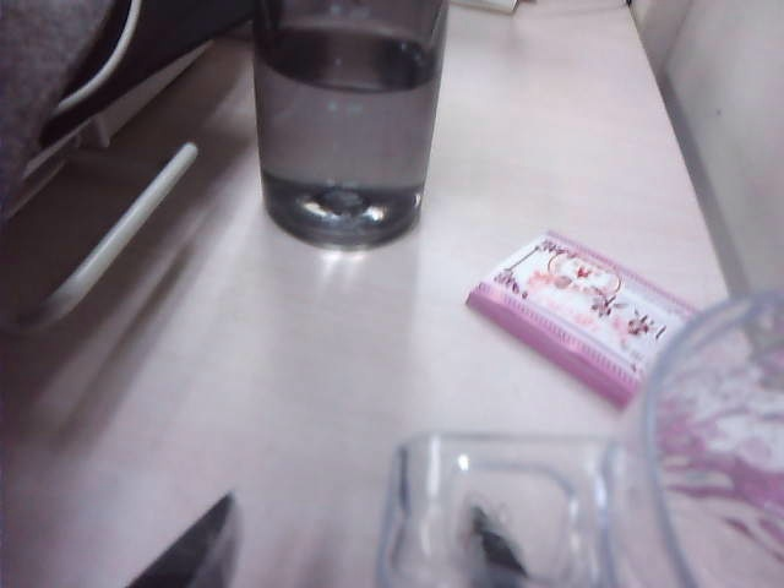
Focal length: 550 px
Laterally, the pink packet lies away from the gripper tips by seven centimetres to the right.
Looking down the gripper's axis, the fingertips are behind the pink packet by twelve centimetres.
